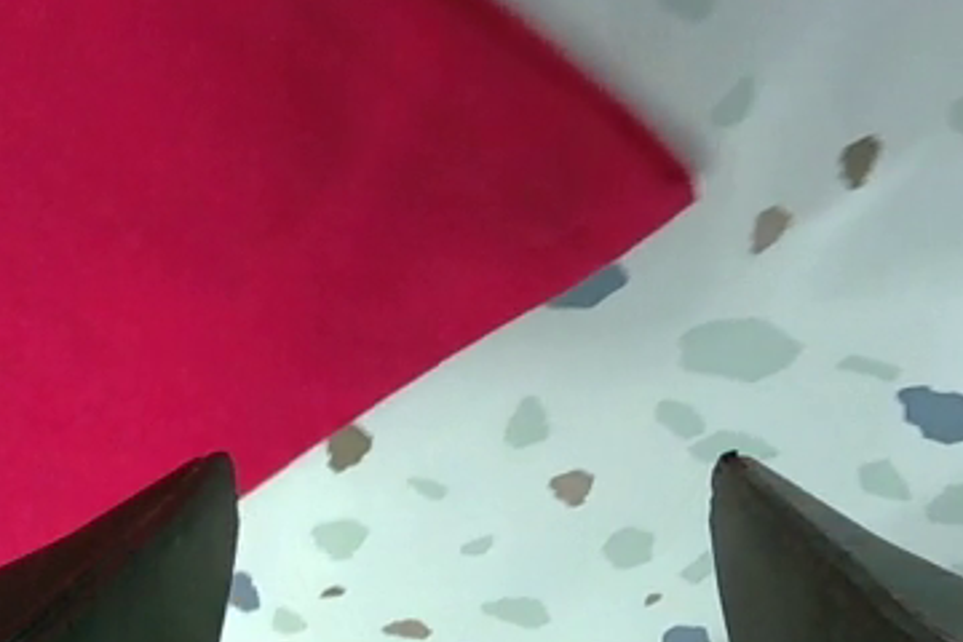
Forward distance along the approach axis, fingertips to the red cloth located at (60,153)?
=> 4 centimetres
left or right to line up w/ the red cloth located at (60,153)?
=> left
